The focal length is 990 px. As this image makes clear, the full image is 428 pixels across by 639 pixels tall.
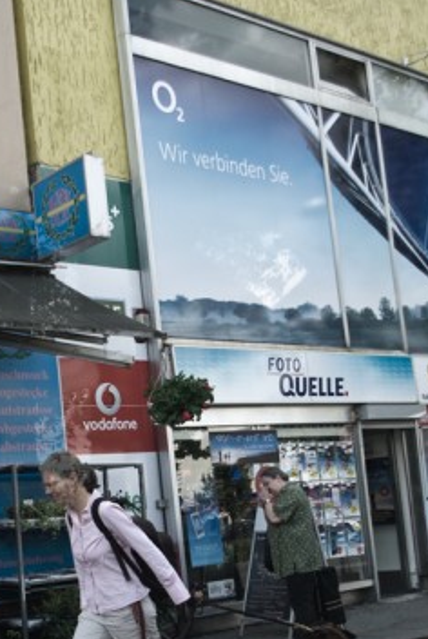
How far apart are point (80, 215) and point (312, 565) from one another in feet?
9.97

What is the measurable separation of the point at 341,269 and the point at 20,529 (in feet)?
16.6

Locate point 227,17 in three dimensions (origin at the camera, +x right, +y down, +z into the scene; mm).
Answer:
(110, -2845, 9945)

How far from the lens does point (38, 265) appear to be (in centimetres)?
765

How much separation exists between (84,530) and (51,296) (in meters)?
3.42

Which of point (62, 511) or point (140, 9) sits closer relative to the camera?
point (62, 511)

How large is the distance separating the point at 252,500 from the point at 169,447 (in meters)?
1.04

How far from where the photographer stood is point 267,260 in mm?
9741

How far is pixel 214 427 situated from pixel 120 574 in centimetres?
459

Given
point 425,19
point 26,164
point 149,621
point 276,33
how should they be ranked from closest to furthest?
1. point 149,621
2. point 26,164
3. point 276,33
4. point 425,19

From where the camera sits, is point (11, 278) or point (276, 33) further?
point (276, 33)

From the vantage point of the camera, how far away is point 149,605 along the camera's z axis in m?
4.08

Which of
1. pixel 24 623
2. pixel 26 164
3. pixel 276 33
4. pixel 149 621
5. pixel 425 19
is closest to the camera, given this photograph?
pixel 149 621

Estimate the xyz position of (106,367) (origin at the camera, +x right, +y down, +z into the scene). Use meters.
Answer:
(-0.88, 0.39, 8.01)

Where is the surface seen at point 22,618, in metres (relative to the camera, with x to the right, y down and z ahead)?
(-1.28, 2.00, 6.38)

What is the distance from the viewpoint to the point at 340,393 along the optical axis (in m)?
9.94

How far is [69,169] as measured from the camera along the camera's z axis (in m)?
7.46

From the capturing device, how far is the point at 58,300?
7.30 meters

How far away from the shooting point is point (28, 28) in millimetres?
8190

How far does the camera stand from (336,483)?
9713mm

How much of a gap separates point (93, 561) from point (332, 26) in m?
8.37

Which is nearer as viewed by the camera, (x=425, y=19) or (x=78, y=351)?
(x=78, y=351)

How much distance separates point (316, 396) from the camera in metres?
9.64
